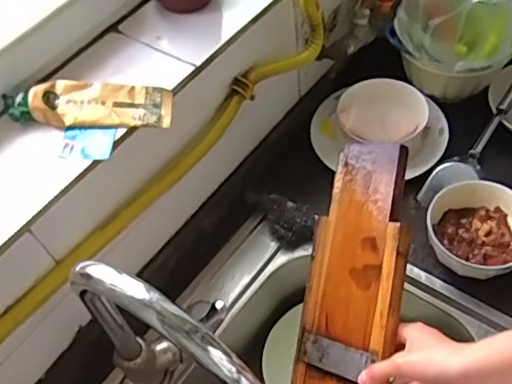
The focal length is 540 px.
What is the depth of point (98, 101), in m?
0.566
